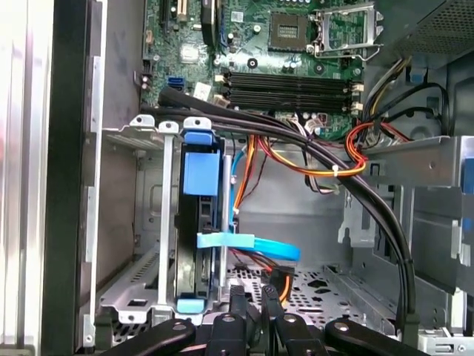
Pick the processor chip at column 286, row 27 as your reference: is the glossy green circuit board at column 175, row 52 to the left or to the right in the frame?
A. right
B. left
B
Is the processor chip narrow enough to fit in a gripper that opens to 0.02 meters?
A. No
B. Yes
A
As the camera sees it, how much left or right, up or down, and forward or back does the processor chip at column 286, row 27 need to travel to get to the motherboard at column 241, row 55?
A. right 0.051 meters; down 0.031 meters; back 0.001 meters
B. right 0.051 meters; up 0.031 meters; back 0.001 meters
C. left 0.051 meters; up 0.031 meters; back 0.001 meters
D. left 0.051 meters; down 0.031 meters; back 0.001 meters
D
